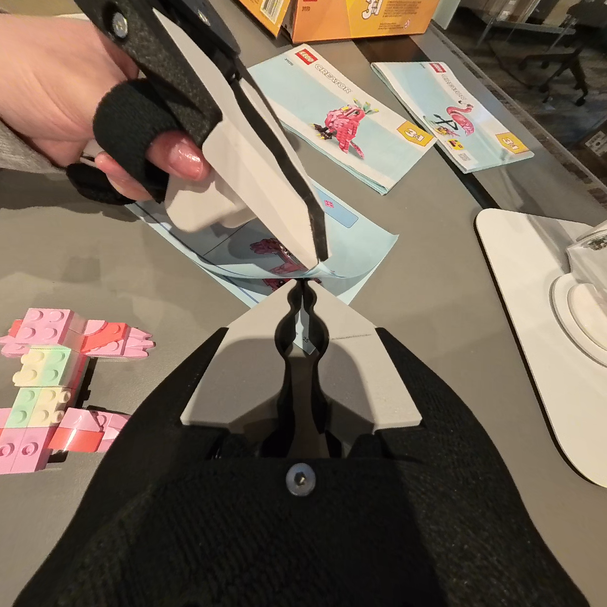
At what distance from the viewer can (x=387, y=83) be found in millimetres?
316

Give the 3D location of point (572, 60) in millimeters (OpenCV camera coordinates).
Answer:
(2442, -2201, 2311)

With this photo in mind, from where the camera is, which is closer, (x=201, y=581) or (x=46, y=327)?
(x=201, y=581)

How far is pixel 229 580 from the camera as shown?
0.039 metres

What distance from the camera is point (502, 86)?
2.173 metres

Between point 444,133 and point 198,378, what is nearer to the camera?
point 198,378

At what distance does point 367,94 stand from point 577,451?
376 millimetres

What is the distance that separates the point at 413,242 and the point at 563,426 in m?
0.161

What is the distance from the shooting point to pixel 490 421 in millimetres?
163

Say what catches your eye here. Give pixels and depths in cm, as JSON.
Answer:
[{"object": "orange set box", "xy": [345, 16], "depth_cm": 31.7}, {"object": "open light-blue instruction booklet", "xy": [354, 243], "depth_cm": 20.3}]

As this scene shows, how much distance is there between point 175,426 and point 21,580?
0.115 m

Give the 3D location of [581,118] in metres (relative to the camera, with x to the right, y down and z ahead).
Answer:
(2.422, -1.611, 2.216)

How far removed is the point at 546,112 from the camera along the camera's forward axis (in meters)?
2.136

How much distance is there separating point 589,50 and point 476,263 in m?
4.524

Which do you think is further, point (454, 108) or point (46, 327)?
point (454, 108)

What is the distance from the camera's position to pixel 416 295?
193 millimetres

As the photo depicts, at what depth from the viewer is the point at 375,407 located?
0.068 metres

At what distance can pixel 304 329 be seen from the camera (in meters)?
0.165
